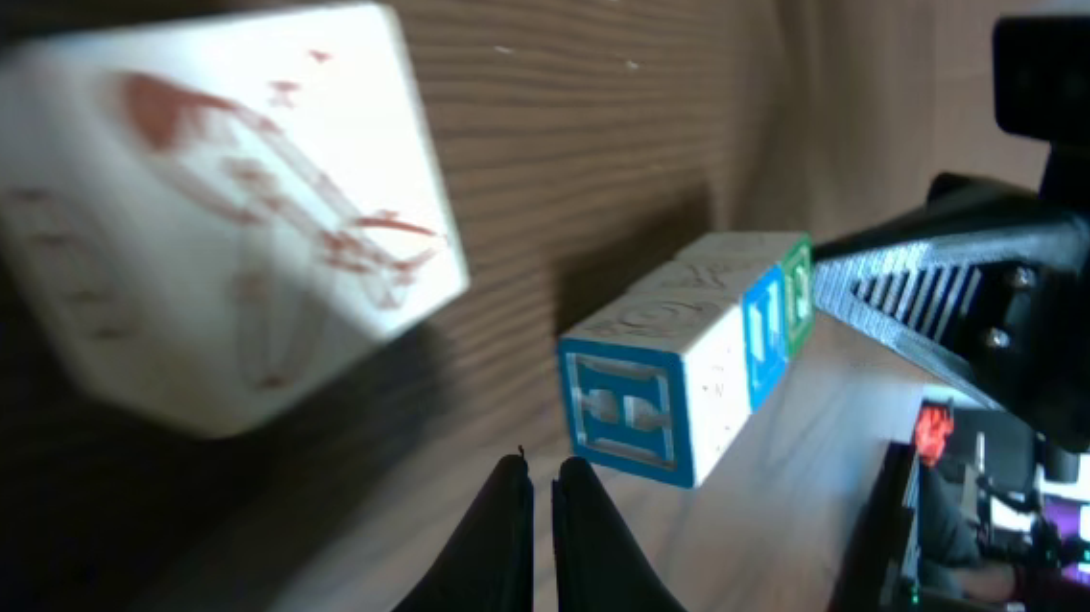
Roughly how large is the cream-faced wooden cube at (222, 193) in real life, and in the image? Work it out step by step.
True size ≈ 4.4 cm
Edges: (25, 292), (417, 96)
Size in pixels = √((417 − 25)² + (292 − 96)²) = 438 px
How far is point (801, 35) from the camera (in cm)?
28.1
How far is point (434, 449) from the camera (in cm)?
10.7
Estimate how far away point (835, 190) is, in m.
0.342
